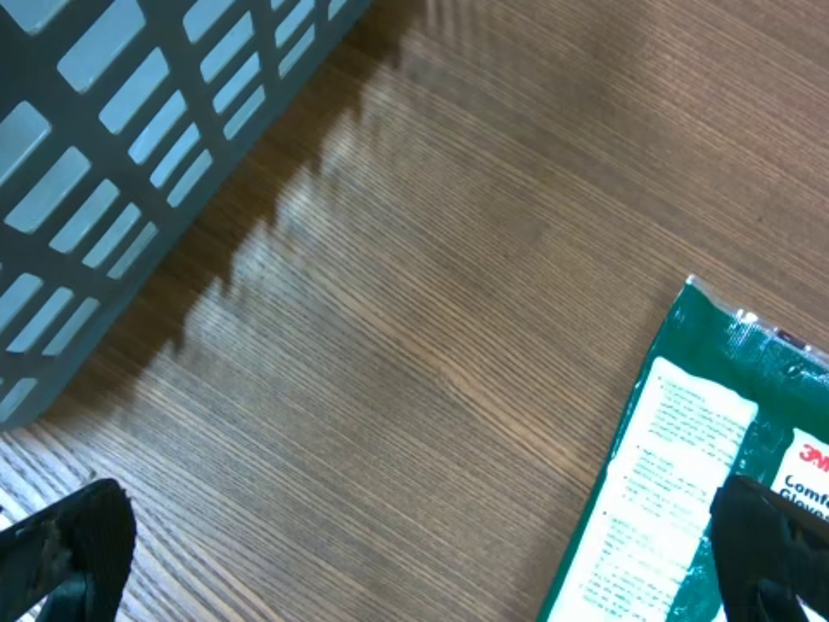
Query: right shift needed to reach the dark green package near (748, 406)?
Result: Yes.
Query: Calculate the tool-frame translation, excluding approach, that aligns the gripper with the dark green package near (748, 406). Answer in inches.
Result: Right 6.1 in, down 3.4 in.
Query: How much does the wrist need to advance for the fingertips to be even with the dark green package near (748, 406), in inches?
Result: About 5.9 in.
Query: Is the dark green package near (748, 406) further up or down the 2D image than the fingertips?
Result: Up.
